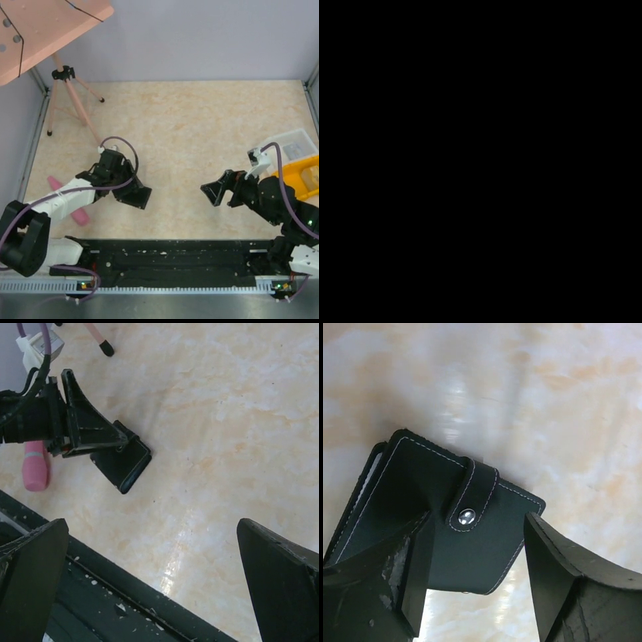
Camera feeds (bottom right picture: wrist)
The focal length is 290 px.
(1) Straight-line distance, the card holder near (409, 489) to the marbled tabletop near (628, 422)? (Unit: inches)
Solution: About 6.5 in.
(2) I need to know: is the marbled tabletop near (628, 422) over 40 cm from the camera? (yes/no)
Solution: no
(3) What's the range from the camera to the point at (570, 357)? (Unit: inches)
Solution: The camera is 6.6 in from the point at (570, 357).
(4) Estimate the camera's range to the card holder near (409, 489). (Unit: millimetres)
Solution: Close to 138 mm.
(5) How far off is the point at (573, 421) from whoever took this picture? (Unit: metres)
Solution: It's about 0.187 m away.
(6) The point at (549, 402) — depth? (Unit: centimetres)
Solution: Around 17.3 cm.
